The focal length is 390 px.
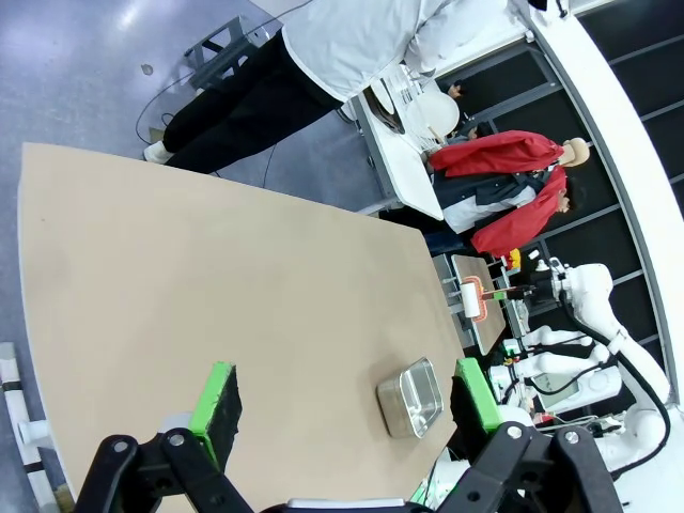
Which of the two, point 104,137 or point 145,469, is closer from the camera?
point 145,469

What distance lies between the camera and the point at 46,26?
1.097 m

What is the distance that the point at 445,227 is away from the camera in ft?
7.007

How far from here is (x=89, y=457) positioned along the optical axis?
24.3 cm

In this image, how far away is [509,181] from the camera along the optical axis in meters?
1.864

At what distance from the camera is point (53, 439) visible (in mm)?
224

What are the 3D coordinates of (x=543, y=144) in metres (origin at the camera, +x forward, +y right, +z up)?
(1.710, 1.020, 0.593)

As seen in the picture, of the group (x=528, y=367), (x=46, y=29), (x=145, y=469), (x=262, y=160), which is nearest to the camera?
(x=145, y=469)

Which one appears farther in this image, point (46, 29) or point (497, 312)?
point (497, 312)

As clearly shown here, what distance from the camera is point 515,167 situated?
1.824m

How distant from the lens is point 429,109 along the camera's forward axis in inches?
74.77

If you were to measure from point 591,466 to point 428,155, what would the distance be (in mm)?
2124

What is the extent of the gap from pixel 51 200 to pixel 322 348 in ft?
1.383

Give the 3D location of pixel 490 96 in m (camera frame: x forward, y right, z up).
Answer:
(4.241, 1.837, 2.043)

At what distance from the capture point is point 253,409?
0.421 meters

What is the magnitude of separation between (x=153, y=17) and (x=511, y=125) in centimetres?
393.4

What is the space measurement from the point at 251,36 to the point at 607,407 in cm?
485.5

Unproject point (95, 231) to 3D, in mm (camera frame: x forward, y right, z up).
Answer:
(328, -240, 31)

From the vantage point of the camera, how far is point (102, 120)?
129.6 centimetres

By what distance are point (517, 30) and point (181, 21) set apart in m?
4.046

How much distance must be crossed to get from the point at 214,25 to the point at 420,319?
245.0 centimetres

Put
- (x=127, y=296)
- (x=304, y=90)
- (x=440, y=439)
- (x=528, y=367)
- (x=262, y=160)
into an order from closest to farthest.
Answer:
(x=127, y=296) → (x=440, y=439) → (x=304, y=90) → (x=528, y=367) → (x=262, y=160)

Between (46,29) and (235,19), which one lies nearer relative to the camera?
(46,29)
